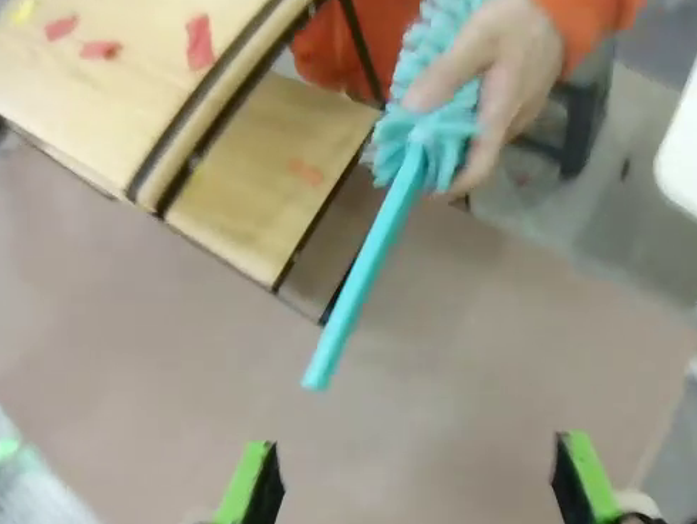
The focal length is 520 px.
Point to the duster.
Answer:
(364, 274)

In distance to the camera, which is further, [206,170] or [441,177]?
[206,170]

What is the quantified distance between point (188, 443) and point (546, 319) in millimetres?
467

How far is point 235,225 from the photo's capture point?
1.621 feet

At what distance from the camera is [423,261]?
595 mm

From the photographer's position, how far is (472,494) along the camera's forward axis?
50.1cm

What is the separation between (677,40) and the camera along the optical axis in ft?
4.429

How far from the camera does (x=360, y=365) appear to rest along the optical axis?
583mm

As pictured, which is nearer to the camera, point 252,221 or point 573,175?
point 252,221

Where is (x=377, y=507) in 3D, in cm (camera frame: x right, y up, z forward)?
(3.1, -27.1, 53.1)

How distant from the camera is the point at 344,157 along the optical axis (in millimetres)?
477

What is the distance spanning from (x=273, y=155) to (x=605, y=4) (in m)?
0.332

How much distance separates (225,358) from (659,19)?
1.695 metres

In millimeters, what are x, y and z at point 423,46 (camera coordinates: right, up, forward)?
(44, 132, 297)

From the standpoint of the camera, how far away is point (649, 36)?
138.8 cm

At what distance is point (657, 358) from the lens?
0.479 m

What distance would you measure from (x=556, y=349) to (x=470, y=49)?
36.0cm

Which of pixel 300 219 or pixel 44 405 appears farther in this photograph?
pixel 44 405

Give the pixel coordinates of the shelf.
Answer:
[103, 101]
